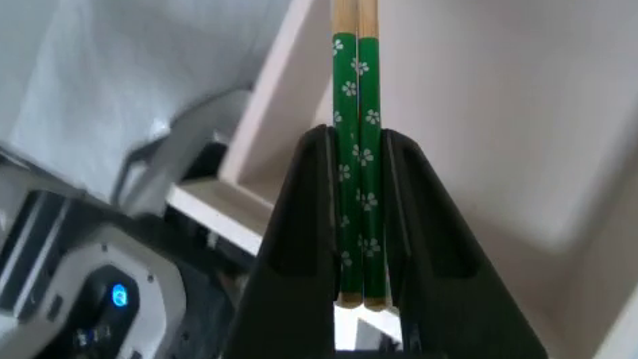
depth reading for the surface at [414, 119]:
19.2 in
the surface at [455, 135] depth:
18.9 in
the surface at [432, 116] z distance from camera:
19.0 in
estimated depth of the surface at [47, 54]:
44.3 in
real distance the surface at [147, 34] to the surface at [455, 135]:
32.1 in
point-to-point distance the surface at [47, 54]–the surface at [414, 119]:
41.8 in
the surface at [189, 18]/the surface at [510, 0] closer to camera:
the surface at [510, 0]
